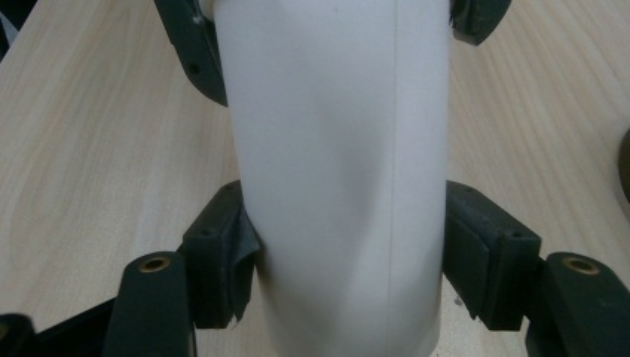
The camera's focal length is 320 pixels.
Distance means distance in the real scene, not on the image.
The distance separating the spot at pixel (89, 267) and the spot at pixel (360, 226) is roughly 6 inches.
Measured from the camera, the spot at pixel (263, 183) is 3 inches away.
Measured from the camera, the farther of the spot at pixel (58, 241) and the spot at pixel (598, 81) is the spot at pixel (598, 81).
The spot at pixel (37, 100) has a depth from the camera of 7 inches.
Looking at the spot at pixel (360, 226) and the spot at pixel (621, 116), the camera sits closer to the spot at pixel (360, 226).
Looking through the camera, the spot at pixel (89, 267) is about 6 inches away.
